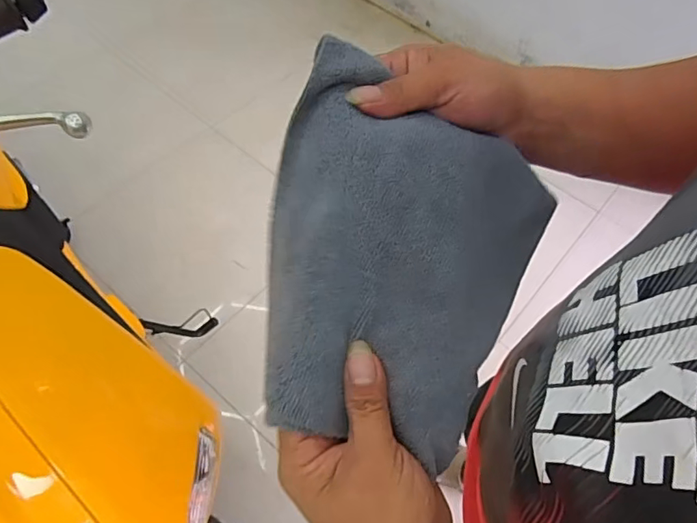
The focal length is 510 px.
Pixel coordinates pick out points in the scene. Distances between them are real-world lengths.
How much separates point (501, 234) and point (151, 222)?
1487mm

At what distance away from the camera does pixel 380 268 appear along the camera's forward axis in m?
0.27

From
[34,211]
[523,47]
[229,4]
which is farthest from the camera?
[229,4]

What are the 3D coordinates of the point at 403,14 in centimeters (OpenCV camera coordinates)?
(22.2, -98.9, 203.4)

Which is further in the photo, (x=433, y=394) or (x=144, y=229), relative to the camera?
(x=144, y=229)

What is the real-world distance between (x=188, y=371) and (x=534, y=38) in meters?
1.56

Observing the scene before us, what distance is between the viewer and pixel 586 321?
26.9cm

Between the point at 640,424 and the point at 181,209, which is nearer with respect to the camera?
the point at 640,424

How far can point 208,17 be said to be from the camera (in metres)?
2.31

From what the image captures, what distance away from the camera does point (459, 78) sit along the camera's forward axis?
0.29 metres

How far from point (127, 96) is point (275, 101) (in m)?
0.48

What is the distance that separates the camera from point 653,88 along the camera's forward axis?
1.080 ft

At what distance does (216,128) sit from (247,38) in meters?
0.48

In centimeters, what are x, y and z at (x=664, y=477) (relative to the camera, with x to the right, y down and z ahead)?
(12.2, 8.3, 18.9)

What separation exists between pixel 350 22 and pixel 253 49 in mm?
408

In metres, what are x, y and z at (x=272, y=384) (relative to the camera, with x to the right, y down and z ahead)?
(-0.039, 0.063, 0.268)

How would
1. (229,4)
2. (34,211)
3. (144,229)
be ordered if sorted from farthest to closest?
(229,4)
(144,229)
(34,211)

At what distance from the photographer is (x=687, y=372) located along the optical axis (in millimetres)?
195

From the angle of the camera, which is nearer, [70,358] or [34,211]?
[70,358]

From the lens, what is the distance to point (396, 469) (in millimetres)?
246

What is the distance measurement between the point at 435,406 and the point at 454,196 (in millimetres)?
115

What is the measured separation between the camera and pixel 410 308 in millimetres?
267

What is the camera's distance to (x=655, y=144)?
1.101 feet
